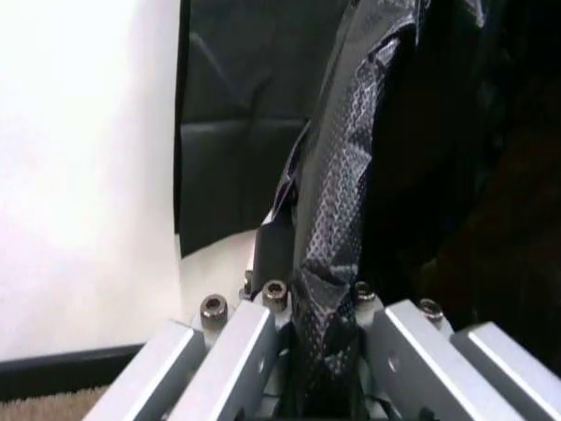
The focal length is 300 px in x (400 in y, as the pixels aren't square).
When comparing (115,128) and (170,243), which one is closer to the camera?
(115,128)

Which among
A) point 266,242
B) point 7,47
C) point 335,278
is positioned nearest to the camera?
point 335,278

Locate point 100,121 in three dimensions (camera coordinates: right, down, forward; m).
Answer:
(-0.184, -0.068, 0.303)

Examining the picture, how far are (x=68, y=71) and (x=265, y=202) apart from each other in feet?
0.752

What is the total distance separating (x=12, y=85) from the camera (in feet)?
0.871

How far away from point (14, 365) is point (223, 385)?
1.471 feet

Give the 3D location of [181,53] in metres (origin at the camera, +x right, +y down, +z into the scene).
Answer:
(-0.096, -0.114, 0.293)

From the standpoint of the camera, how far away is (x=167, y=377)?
0.070 metres

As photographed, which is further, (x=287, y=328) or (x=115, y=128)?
(x=115, y=128)

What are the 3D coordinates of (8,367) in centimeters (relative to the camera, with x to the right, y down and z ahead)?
(-33.4, 14.5, 35.7)

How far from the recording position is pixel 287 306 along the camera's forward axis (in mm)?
97

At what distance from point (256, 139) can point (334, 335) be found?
27.7cm

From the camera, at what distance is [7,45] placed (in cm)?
25.5

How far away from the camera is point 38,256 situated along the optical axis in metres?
0.326

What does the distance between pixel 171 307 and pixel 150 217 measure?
0.113 meters

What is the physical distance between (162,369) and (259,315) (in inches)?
1.05

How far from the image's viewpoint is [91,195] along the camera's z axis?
1.065 feet

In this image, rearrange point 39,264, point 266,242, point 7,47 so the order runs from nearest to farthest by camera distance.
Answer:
point 266,242
point 7,47
point 39,264

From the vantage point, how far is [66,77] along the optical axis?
279 millimetres

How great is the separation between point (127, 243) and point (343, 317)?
343mm

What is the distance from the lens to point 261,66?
0.312 metres

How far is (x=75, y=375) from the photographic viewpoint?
39.3cm

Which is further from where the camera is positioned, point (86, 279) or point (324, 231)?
point (86, 279)
